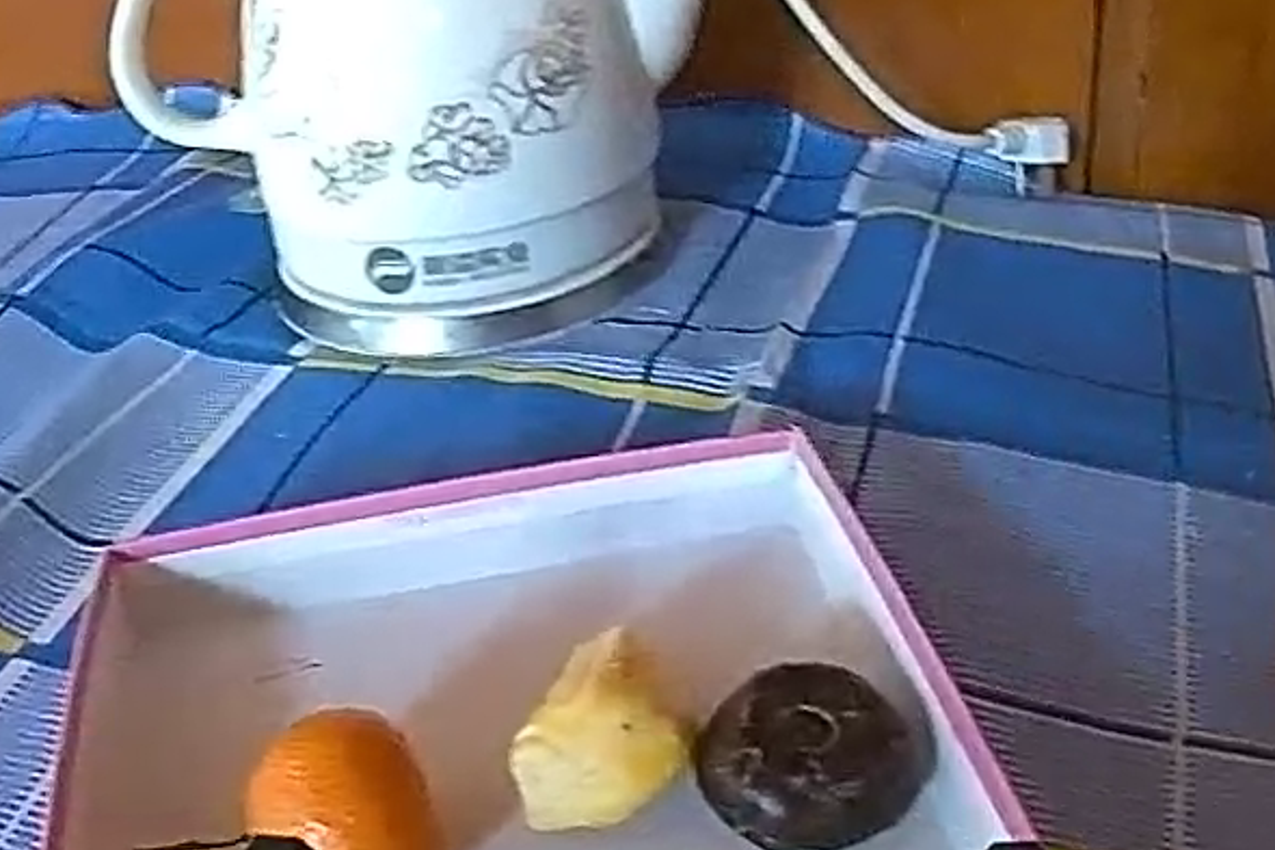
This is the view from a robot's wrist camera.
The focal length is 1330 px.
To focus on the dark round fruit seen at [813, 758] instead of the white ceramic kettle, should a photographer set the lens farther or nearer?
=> nearer
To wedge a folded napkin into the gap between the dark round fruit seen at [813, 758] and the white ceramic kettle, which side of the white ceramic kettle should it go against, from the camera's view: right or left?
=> right
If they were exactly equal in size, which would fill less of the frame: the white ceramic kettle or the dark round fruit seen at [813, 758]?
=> the white ceramic kettle
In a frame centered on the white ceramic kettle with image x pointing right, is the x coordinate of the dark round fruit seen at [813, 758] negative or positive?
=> positive
